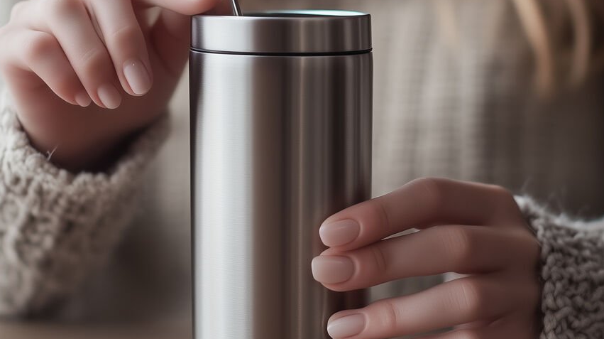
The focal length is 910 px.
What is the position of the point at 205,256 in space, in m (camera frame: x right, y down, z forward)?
(-0.04, 0.04, 0.40)

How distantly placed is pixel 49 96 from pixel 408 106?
1.49 ft

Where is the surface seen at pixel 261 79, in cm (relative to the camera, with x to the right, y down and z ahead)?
(-2, -4, 37)

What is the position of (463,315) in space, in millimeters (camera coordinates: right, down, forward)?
(76, 69, 435)

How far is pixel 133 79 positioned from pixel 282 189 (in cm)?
9

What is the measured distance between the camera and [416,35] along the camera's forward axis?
863mm

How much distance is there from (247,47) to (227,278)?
10 centimetres

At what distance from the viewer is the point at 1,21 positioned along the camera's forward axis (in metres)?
0.82

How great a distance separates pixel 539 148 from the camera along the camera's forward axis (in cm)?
87

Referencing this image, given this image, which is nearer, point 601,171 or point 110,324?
point 110,324

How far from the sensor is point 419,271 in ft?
1.38

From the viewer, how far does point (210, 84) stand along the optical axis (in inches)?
15.2

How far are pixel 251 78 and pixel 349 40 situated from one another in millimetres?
44

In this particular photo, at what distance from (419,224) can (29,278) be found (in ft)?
1.00

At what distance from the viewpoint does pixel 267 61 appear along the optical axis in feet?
1.21

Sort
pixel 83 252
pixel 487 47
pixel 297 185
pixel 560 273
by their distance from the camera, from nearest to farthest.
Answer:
pixel 297 185 < pixel 560 273 < pixel 83 252 < pixel 487 47

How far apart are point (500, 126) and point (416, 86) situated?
0.09 m

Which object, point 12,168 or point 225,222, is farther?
point 12,168

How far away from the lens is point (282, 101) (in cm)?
37

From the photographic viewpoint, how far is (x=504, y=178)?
87cm

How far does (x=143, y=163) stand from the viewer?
496 millimetres

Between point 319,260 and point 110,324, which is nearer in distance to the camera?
point 319,260

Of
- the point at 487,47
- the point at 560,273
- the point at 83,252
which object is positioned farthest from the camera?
the point at 487,47
